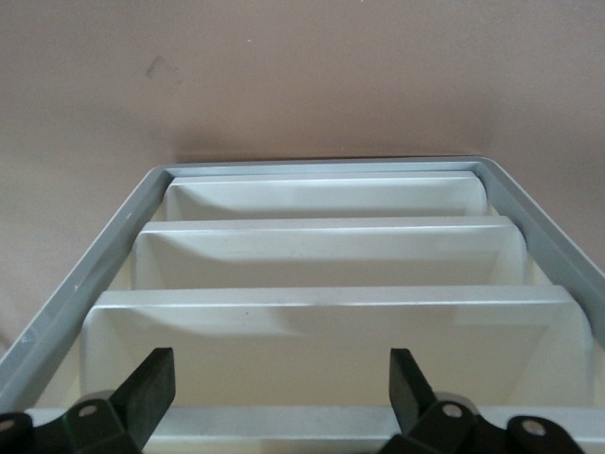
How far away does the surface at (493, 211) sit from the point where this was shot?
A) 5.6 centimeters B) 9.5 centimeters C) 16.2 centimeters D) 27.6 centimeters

D

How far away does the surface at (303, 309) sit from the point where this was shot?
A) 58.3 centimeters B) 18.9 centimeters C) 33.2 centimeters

B

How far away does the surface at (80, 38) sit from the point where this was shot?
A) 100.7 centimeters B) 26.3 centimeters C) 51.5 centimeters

B

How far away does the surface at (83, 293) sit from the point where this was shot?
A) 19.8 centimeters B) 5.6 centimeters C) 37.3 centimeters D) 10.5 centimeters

A

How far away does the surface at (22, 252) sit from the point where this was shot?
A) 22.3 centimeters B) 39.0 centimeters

B

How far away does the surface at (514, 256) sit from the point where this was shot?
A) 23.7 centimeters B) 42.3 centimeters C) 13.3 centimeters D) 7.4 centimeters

A

